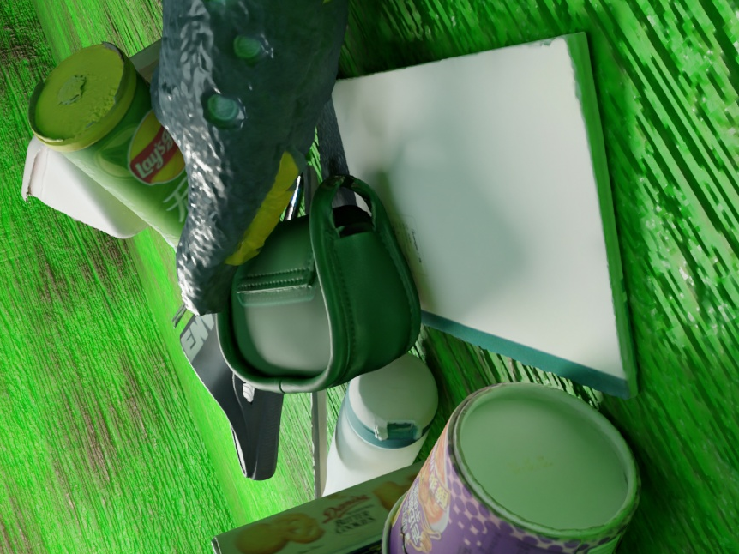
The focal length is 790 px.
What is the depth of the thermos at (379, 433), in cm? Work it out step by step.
Edge pixels: (417, 357), (321, 494)
Real span across the line of sight ≈ 12.9 cm
Span in pixels = sqrt((417 - 321)^2 + (494 - 357)^2) = 167 px
Distance from the camera = focal length * real span / span in pixels = 790 * 12.9 / 167 = 61.0 cm
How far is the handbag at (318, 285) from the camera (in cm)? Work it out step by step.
Edge pixels: (327, 178), (327, 389)
Real span across the line of sight ≈ 12.8 cm
Span in pixels = 389 - 178 = 211 px
Distance from the camera = focal length * real span / span in pixels = 790 * 12.8 / 211 = 47.9 cm
